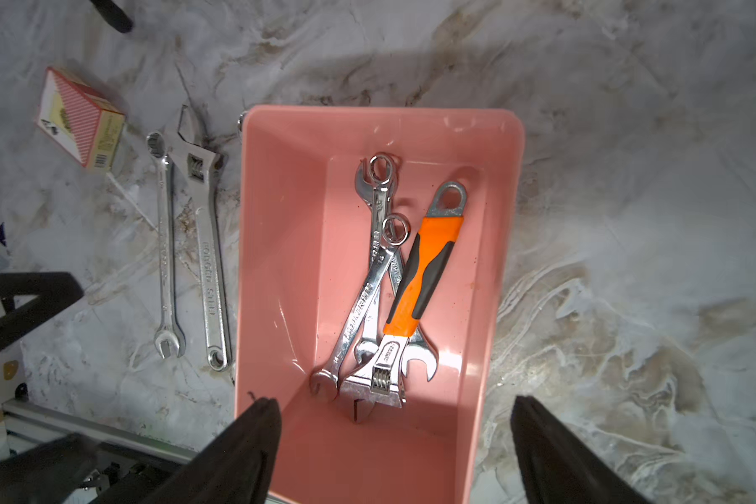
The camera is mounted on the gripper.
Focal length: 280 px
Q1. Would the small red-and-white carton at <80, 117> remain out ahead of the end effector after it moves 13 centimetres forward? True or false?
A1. true

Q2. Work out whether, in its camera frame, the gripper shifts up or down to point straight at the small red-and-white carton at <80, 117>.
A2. up

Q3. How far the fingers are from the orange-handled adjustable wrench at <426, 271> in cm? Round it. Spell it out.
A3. twelve centimetres

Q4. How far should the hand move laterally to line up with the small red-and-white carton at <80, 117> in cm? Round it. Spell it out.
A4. thirty-four centimetres left

